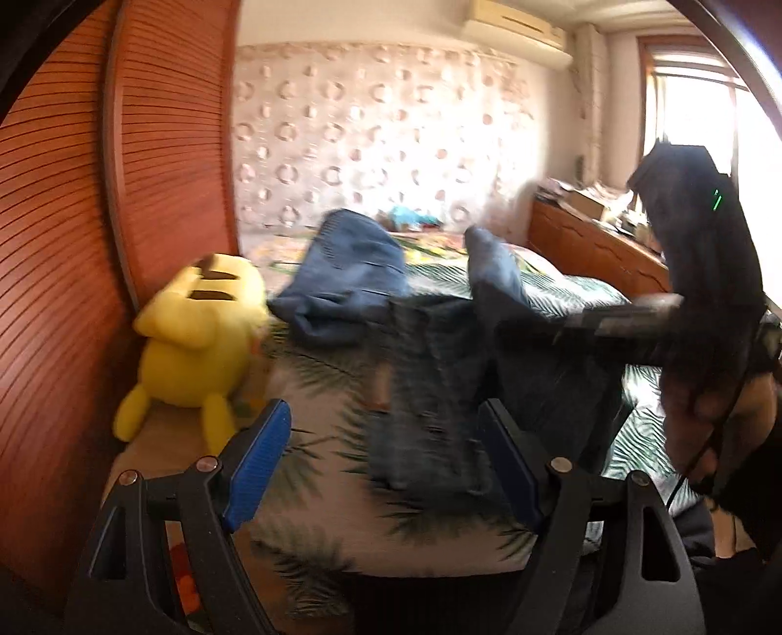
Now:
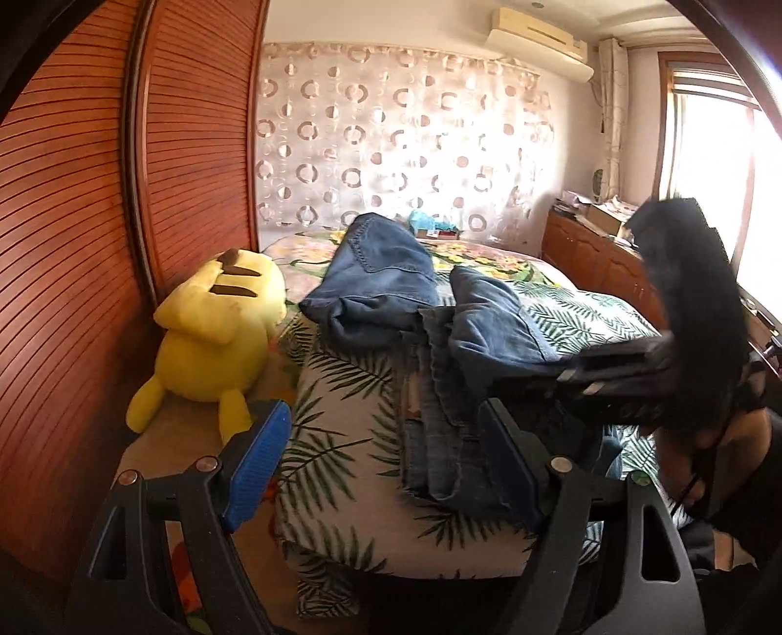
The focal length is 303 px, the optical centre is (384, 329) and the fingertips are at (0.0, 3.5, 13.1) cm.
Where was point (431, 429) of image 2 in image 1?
[398, 421]
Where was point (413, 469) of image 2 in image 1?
[379, 464]
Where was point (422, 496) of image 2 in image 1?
[390, 492]
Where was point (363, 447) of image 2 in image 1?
[330, 444]
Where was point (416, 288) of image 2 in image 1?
[385, 282]
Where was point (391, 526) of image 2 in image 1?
[358, 524]
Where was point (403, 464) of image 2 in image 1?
[370, 460]
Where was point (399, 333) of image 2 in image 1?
[367, 327]
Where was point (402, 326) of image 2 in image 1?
[370, 319]
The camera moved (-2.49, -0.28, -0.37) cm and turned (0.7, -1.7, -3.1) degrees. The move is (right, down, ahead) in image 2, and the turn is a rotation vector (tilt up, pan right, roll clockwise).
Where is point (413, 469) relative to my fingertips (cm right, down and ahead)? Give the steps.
Match in image 1: (379, 464)
Lens distortion: too large to triangulate
Estimated depth ≈ 19.9 cm
Right of the camera ≈ 2.1 cm
Down from the camera ≈ 10.0 cm
From the fingertips = (right, down, depth) − fingertips = (2.1, 10.0, 19.9) − (0.0, 3.5, 13.1) = (2.1, 6.5, 6.8) cm
Would closing now pinch that exact spot? no
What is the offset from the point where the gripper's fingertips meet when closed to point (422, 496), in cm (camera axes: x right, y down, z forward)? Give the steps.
Match in image 1: (390, 492)
Lens distortion: too large to triangulate
Estimated depth ≈ 19.3 cm
Right of the camera ≈ 2.7 cm
Down from the camera ≈ 12.0 cm
From the fingertips = (right, down, depth) − fingertips = (2.7, 12.0, 19.3) − (0.0, 3.5, 13.1) = (2.7, 8.5, 6.2) cm
Would closing now pinch that exact spot? no
